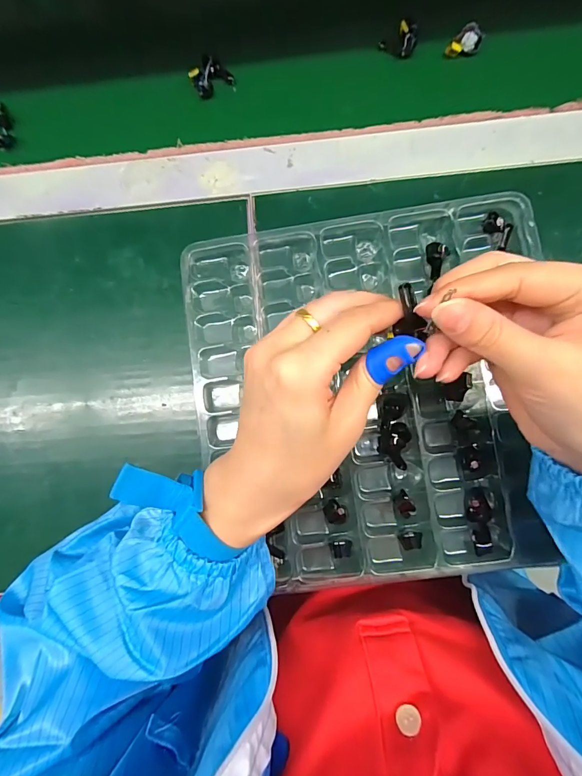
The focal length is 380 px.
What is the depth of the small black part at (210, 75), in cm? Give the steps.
Edge pixels: (187, 73), (235, 86)
Physical size ≈ 4.2 cm
Apparent size = √((235 - 187)² + (86 - 73)²) = 50 px
Depth = focal length · physical size / apparent size = 380 · 4.2 / 50 = 31.9 cm
